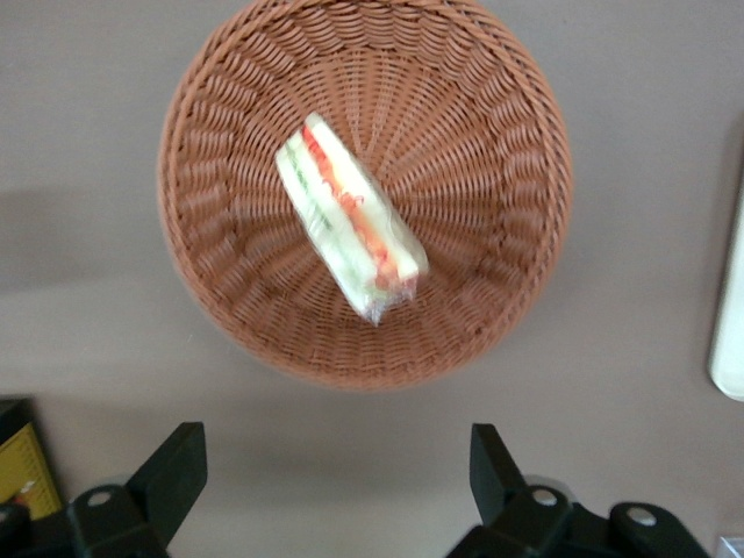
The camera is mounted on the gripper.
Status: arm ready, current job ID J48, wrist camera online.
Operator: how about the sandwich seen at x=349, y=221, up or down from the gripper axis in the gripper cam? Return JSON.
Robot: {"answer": "up"}
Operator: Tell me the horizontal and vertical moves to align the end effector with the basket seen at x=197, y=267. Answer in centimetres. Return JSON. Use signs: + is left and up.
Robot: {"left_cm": 12.3, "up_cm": 3.5}
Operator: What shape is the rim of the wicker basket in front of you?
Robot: Round
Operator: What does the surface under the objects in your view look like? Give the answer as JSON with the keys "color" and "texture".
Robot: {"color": "grey", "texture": "smooth"}
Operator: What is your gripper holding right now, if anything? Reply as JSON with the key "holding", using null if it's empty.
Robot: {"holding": null}
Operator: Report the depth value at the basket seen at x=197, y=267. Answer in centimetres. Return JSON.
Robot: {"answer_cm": 34.3}
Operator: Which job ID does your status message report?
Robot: J48
